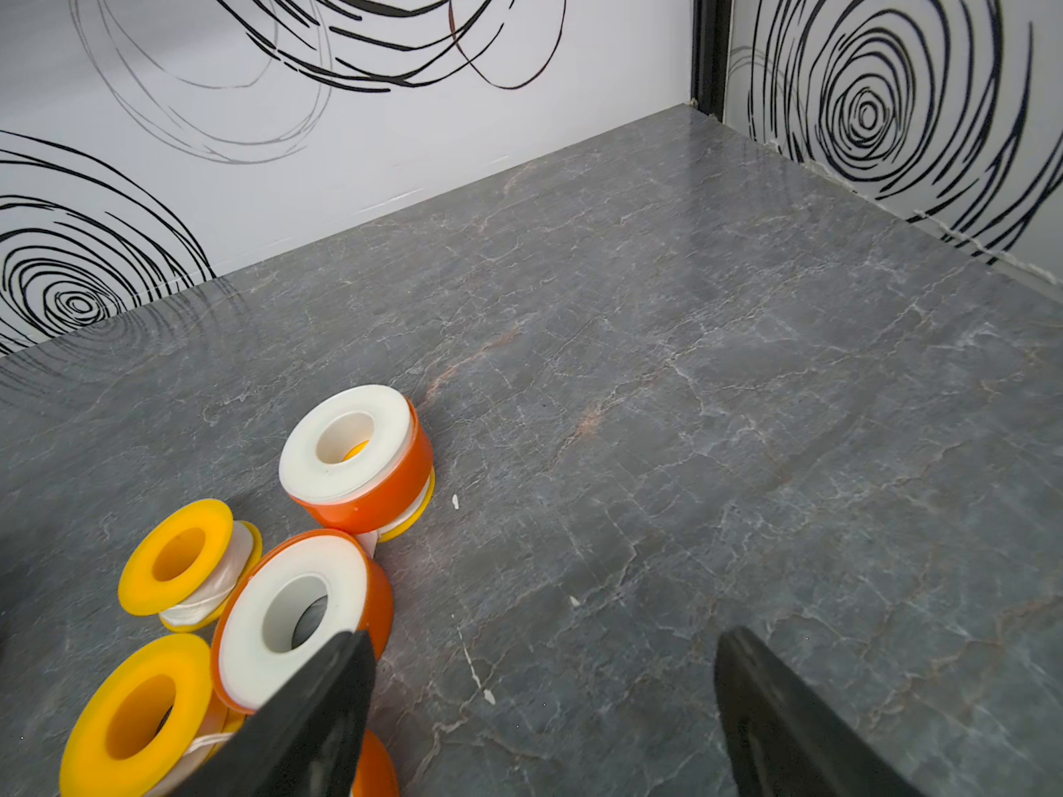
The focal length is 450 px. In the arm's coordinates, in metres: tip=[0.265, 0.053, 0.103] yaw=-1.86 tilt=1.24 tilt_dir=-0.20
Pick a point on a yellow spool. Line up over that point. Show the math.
Yellow spool: at (119, 754)
Going straight down, the gripper lands at: (614, 737)
Gap right in the image ≈ -0.194 m
Gap up in the image ≈ -0.003 m
Image right, in the arm's axes = (cos(yaw), sin(yaw)) = (cos(-1.86), sin(-1.86)) = (-0.285, -0.958)
Image up, in the arm's axes = (-sin(yaw), cos(yaw)) = (0.958, -0.285)
Move = gap right · image right + gap up · image up = -0.194 · (-0.285, -0.958) + (-0.003) · (0.958, -0.285) = (0.052, 0.187) m
New position = tip + move = (0.265, 0.053) + (0.052, 0.187) = (0.317, 0.240) m
Distance to move = √(0.052² + 0.187²) = 0.194 m
Lined up to begin with (within 0.02 m)? 0.194 ≥ 0.02, so no
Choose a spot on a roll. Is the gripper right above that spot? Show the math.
Roll: at (319, 566)
Going straight down, the gripper lands at: (614, 737)
Gap right in the image ≈ -0.128 m
Gap up in the image ≈ 0.061 m
Image right, in the arm's axes = (cos(yaw), sin(yaw)) = (cos(-1.86), sin(-1.86)) = (-0.285, -0.958)
Image up, in the arm's axes = (-sin(yaw), cos(yaw)) = (0.958, -0.285)
Move = gap right · image right + gap up · image up = -0.128 · (-0.285, -0.958) + 0.061 · (0.958, -0.285) = (0.095, 0.105) m
New position = tip + move = (0.265, 0.053) + (0.095, 0.105) = (0.360, 0.158) m
Distance to move = √(0.095² + 0.105²) = 0.142 m
Lined up (within 0.02 m)? 0.142 ≥ 0.02, so no
